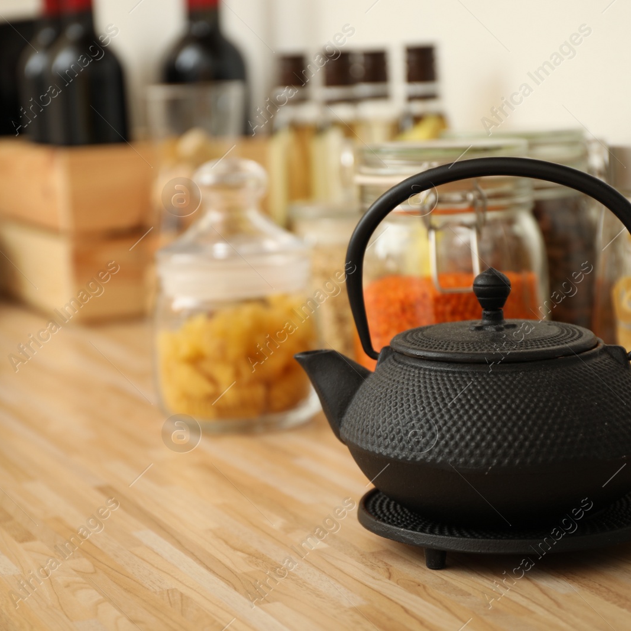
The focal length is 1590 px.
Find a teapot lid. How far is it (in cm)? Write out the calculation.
Pixel: (493, 334)
Endpoints: (392, 337), (591, 332)
Apparent size = sqrt((591 - 392)^2 + (337 - 332)^2) = 199 px
Real size ≈ 9.3 cm
Distance from the camera = focal length * real size / apparent size = 1590 * 9.3 / 199 = 74.3 cm
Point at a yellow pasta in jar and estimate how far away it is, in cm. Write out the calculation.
Pixel: (238, 361)
Endpoints: (160, 385), (315, 334)
Apparent size = sqrt((315 - 160)^2 + (385 - 334)^2) = 163 px
Real size ≈ 9.9 cm
Distance from the camera = focal length * real size / apparent size = 1590 * 9.9 / 163 = 96.6 cm
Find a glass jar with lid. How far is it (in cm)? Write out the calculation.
Pixel: (235, 309)
Endpoints: (229, 158), (238, 429)
Apparent size = sqrt((238 - 229)^2 + (429 - 158)^2) = 271 px
Real size ≈ 16.6 cm
Distance from the camera = focal length * real size / apparent size = 1590 * 16.6 / 271 = 97.4 cm
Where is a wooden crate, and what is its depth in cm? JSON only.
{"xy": [68, 184], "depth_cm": 130.3}
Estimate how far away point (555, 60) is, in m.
1.048
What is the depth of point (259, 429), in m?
0.980
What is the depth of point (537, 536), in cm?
72.3
